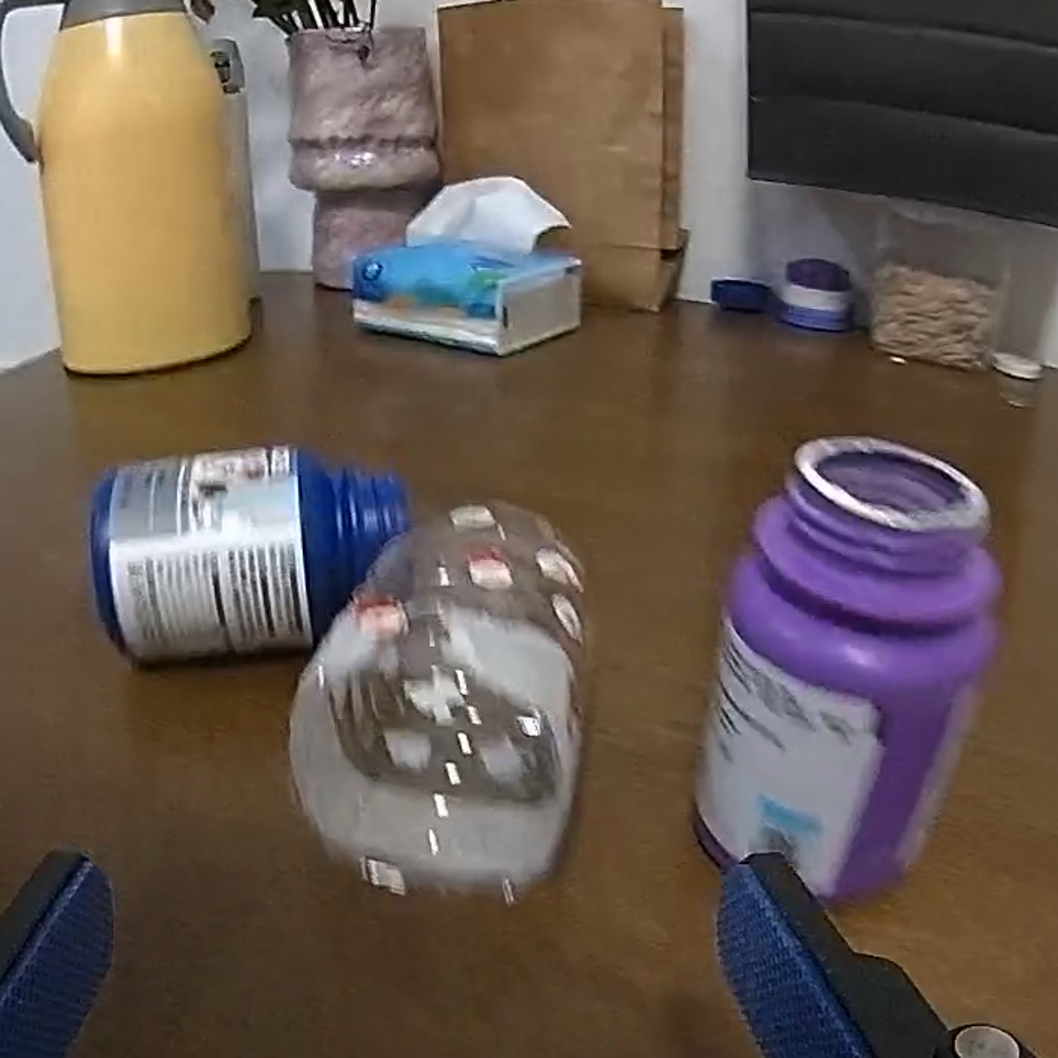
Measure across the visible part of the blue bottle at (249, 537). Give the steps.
Actual size ≈ 6.3 cm
Opposite edges: (243, 450), (259, 657)
Size in pixels = √((259 - 243)² + (657 - 450)²) = 208 px
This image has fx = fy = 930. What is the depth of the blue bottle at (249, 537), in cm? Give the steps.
Distance = focal length · actual size / size in pixels = 930 · 6.3 / 208 = 28.2 cm
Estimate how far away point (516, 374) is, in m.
0.554
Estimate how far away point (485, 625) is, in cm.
20.0
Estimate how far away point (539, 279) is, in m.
0.583
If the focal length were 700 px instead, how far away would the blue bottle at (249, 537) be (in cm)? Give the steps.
Distance = focal length · actual size / size in pixels = 700 · 6.3 / 208 = 21.2 cm
